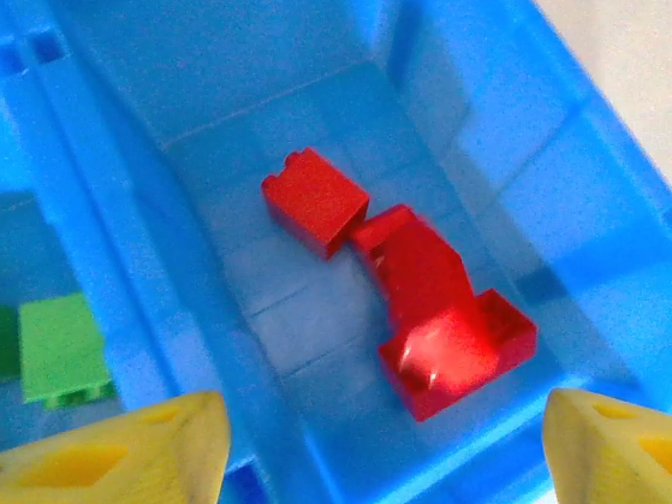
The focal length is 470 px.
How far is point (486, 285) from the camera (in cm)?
24.1
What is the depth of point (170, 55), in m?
0.186
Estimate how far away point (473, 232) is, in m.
0.247
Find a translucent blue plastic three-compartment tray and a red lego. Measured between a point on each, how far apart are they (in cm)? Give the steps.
Translucent blue plastic three-compartment tray: at (162, 79), depth ≈ 19.4 cm
Red lego: at (311, 197), depth ≈ 21.2 cm
Gap in the image plane ≈ 7.6 cm
Depth gap = 21.2 − 19.4 = 1.8 cm
Distance = √(gap in the image plane² + depth gap²) = √(7.6² + 1.8²) = 7.8 cm
